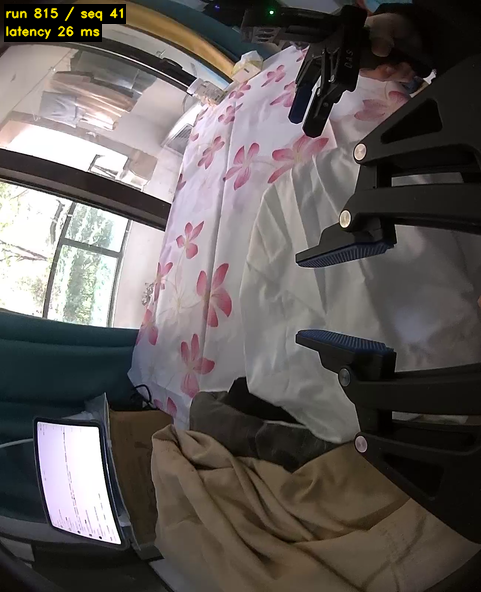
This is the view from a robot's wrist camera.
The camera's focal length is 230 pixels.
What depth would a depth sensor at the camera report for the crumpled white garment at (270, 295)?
7.9 inches.
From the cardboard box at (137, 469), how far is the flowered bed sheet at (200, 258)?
15.4 inches.
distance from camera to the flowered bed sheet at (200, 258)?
16.0 inches.
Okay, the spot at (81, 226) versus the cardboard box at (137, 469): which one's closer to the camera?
The cardboard box at (137, 469).
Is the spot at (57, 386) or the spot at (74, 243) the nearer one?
The spot at (57, 386).
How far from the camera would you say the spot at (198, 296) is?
15.0 inches.
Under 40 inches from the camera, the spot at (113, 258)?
No.
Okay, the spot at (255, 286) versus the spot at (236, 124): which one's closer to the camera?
The spot at (255, 286).
